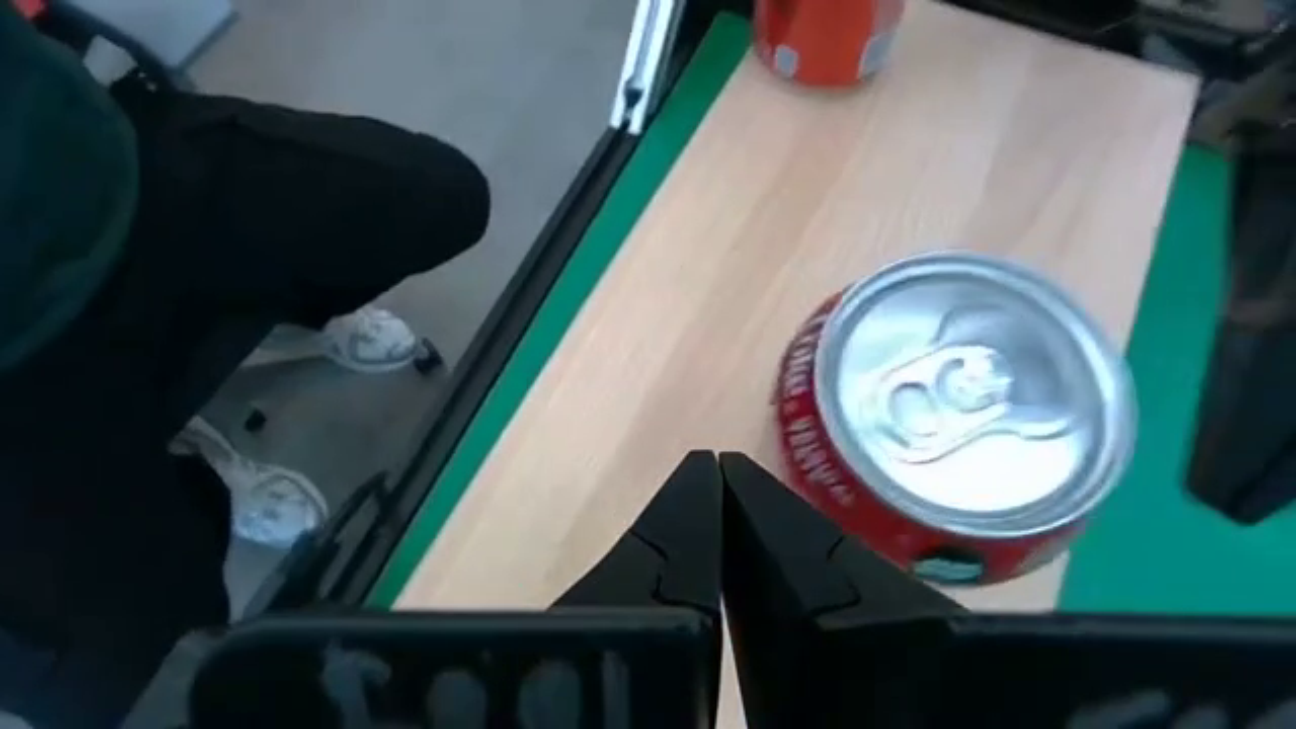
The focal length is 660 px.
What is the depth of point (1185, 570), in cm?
25.5
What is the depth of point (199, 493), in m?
0.681
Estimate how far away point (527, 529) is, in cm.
22.8
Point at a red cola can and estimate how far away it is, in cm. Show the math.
Pixel: (956, 408)
Opposite edges: (818, 309), (1088, 512)
Apparent size = √((1088 - 818)² + (512 - 309)²) = 338 px
True size ≈ 6.1 cm
Distance = focal length × true size / apparent size = 660 × 6.1 / 338 = 11.9 cm
